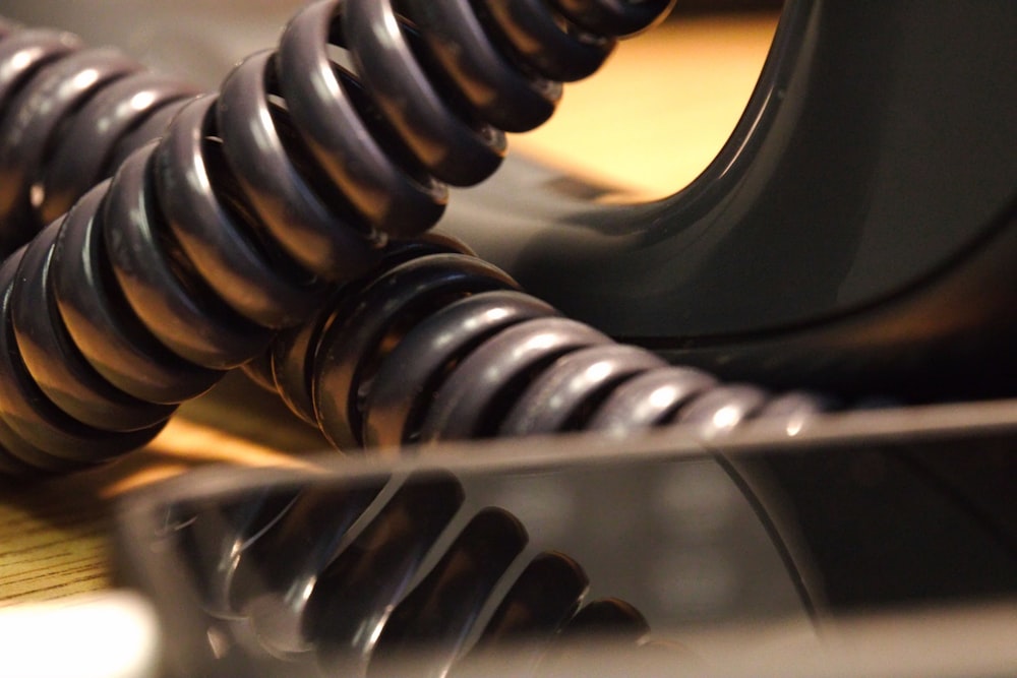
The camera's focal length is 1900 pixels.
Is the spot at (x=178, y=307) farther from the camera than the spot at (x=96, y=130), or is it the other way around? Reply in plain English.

That would be the spot at (x=96, y=130).

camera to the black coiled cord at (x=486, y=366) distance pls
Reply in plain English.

I'd estimate 11.7 cm.

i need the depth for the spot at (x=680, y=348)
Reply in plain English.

Around 13.2 cm.

